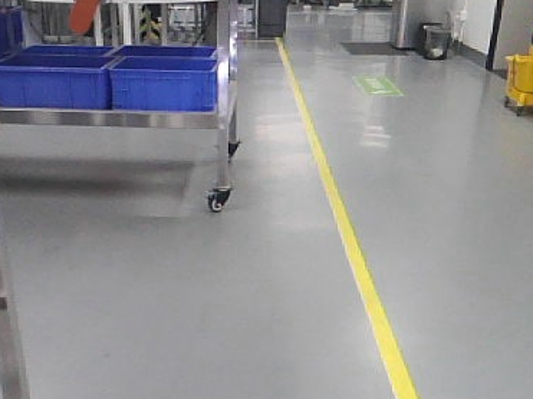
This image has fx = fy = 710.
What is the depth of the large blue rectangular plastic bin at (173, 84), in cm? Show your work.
Actual span ≈ 39.9 cm
Endpoints: (112, 84), (216, 84)
Span in pixels = 216 − 112 = 104 px
Depth = focal length × actual span / span in pixels = 710 × 39.9 / 104 = 272.4 cm
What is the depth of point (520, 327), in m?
2.08
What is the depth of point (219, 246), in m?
2.58
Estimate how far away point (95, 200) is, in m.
2.99
